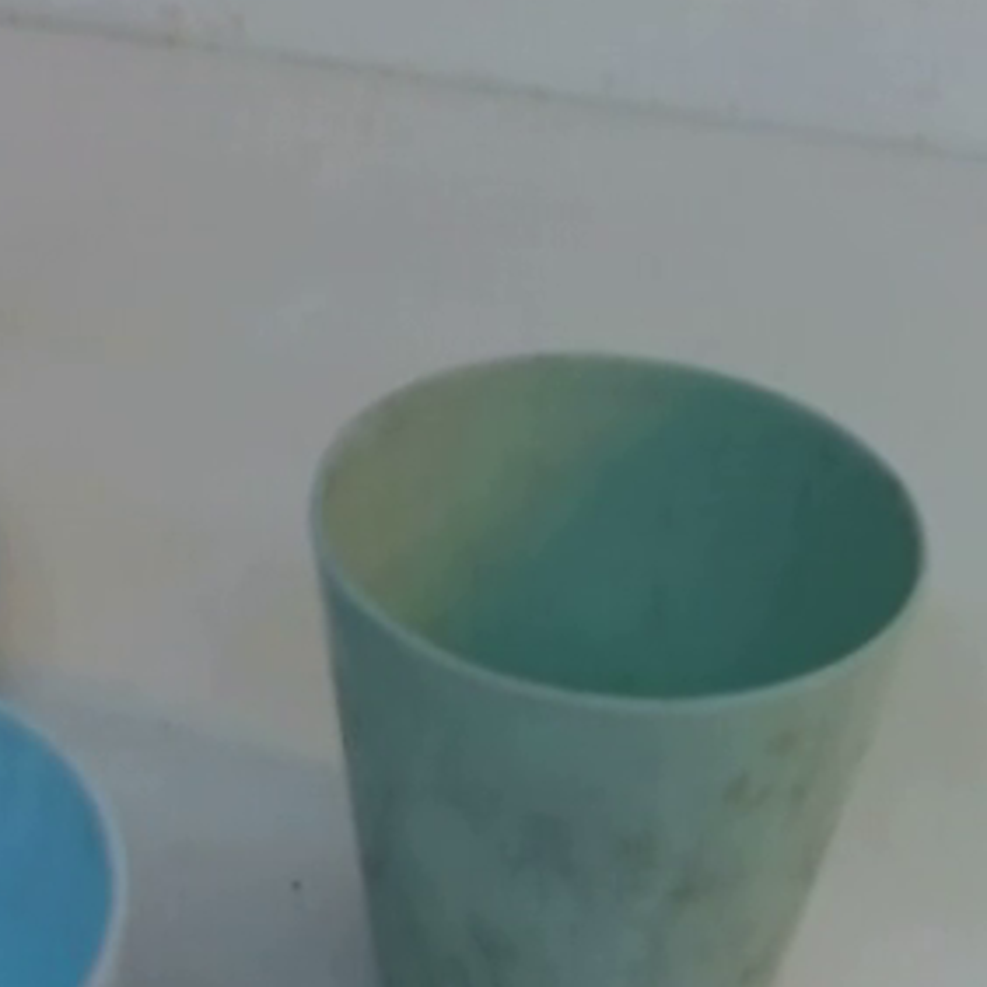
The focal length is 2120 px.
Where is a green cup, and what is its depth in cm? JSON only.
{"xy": [617, 579], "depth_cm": 31.9}
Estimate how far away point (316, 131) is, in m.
0.531
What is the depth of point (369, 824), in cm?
28.7
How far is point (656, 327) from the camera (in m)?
0.489
